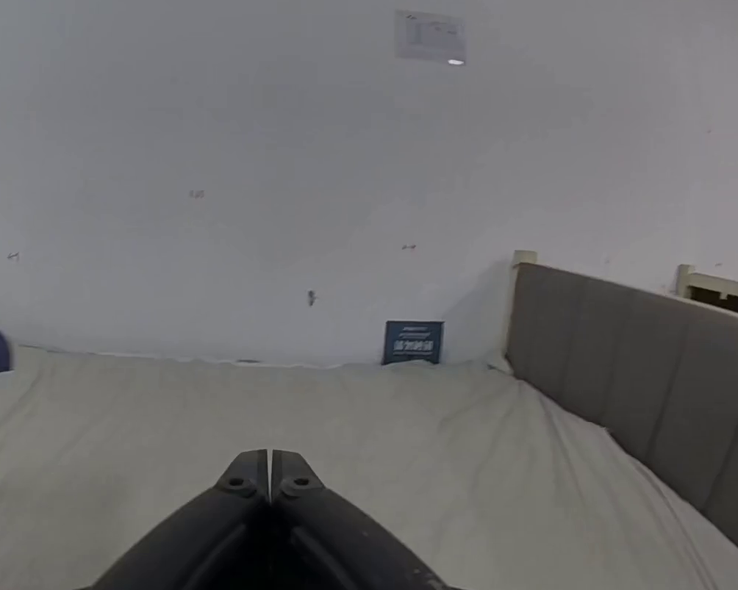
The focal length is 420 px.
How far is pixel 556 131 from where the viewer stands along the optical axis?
1.225 metres

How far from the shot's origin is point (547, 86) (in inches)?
47.06

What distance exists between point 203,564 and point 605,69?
5.527ft

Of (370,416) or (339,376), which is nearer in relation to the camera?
(370,416)

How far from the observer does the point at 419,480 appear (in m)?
0.620

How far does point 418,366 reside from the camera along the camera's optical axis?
119.4cm

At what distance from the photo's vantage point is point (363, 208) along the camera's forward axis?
116.4 cm

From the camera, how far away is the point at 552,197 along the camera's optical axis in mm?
1259

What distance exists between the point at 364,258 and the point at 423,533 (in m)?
0.809

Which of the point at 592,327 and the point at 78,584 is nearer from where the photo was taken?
the point at 78,584

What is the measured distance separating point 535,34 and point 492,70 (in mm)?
237

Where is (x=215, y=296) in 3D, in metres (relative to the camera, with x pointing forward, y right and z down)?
(1.131, -0.436, 0.006)

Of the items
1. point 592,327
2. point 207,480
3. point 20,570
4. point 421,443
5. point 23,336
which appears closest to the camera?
point 20,570

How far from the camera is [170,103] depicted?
100.9 cm

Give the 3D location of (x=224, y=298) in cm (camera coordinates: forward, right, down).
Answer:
(113.8, -40.9, 1.2)

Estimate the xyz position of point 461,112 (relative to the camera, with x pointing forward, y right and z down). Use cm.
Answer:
(116.3, 29.3, -53.4)

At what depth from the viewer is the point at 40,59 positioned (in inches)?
34.95

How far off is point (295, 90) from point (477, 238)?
2.243ft

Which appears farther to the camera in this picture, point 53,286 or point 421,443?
point 53,286

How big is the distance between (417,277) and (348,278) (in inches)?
8.04

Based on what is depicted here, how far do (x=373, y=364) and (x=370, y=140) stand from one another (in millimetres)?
651

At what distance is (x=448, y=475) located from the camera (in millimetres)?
630

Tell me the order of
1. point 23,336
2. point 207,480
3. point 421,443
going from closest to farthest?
1. point 207,480
2. point 421,443
3. point 23,336
